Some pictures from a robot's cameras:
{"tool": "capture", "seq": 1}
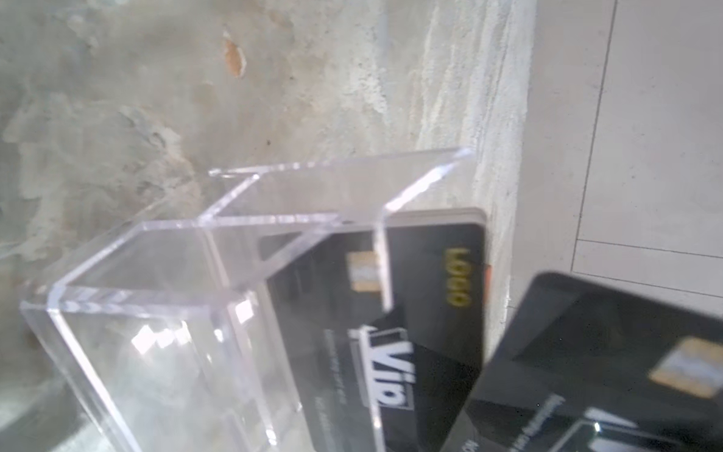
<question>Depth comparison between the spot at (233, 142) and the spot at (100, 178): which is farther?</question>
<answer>the spot at (233, 142)</answer>
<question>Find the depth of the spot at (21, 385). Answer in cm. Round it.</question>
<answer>7 centimetres</answer>
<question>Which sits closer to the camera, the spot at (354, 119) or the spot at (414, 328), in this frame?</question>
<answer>the spot at (414, 328)</answer>
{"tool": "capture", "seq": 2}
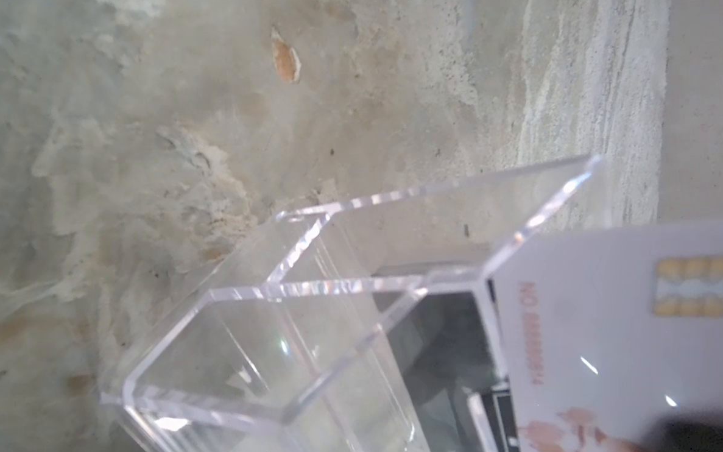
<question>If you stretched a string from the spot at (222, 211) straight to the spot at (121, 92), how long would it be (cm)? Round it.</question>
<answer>3 centimetres</answer>
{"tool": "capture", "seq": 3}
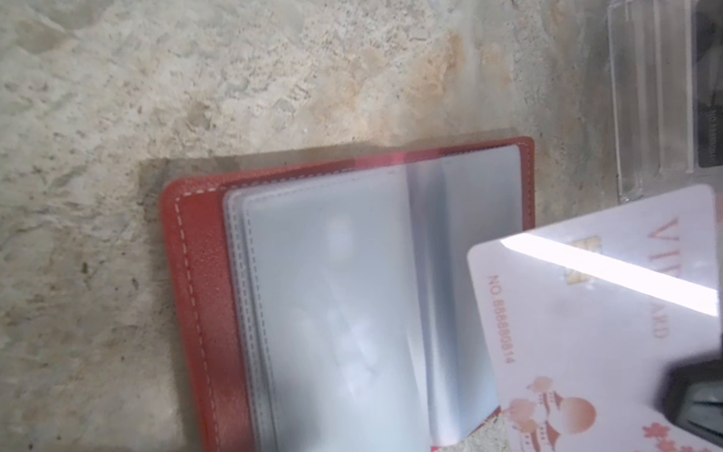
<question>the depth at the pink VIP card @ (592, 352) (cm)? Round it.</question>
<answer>14 centimetres</answer>
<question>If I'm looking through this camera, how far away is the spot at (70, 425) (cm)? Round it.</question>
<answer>7 centimetres</answer>
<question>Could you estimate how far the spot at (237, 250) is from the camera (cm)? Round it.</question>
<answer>9 centimetres</answer>
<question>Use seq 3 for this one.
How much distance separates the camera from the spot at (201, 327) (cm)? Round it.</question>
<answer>9 centimetres</answer>
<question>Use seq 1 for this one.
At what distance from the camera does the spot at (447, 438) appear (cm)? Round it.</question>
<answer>12 centimetres</answer>
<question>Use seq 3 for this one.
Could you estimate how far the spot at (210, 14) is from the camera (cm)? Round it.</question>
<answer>10 centimetres</answer>
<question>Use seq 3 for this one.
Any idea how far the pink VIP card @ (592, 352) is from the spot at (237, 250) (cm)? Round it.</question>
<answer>11 centimetres</answer>
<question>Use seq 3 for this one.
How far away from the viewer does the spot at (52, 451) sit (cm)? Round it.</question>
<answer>7 centimetres</answer>
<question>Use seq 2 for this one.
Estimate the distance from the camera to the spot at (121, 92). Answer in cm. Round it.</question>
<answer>8 centimetres</answer>
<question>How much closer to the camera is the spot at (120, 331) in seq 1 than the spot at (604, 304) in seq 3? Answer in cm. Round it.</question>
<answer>4 centimetres</answer>
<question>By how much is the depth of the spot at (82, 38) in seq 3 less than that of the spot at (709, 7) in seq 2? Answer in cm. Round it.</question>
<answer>37 centimetres</answer>
